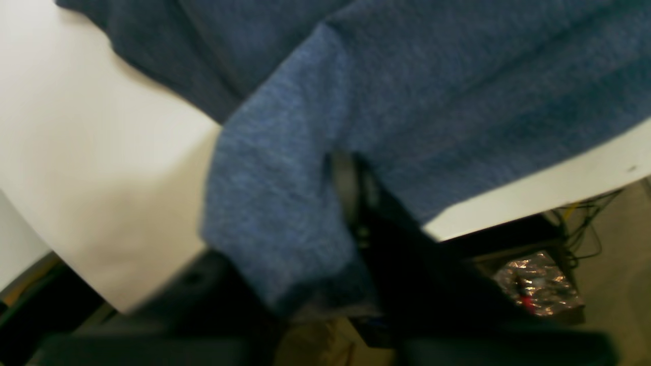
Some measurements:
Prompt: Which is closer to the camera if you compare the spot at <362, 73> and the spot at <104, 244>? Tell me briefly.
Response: Pretty sure it's the spot at <362, 73>.

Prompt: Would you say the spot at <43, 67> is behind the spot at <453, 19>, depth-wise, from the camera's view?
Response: yep

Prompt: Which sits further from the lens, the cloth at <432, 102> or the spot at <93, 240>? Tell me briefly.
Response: The spot at <93, 240>.

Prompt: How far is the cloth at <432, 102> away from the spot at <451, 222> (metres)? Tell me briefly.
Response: Around 0.079 m, point to point.

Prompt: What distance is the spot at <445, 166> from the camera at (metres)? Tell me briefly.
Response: Somewhere near 0.145 m.

